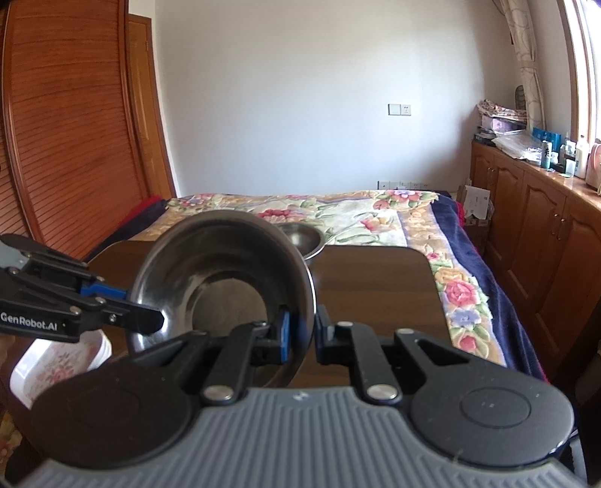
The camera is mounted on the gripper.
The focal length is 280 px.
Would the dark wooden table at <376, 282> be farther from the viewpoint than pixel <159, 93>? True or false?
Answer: False.
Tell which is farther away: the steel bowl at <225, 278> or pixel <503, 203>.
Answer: Pixel <503, 203>, it's more distant.
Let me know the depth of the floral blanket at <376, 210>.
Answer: Roughly 120.4 cm from the viewpoint.
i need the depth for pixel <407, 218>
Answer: Roughly 111.0 cm from the viewpoint.
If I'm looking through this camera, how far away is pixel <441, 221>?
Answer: That's 107.0 cm.
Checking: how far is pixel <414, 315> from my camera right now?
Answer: It's about 30.1 cm away.
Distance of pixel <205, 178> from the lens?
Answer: Depth: 224.6 cm.
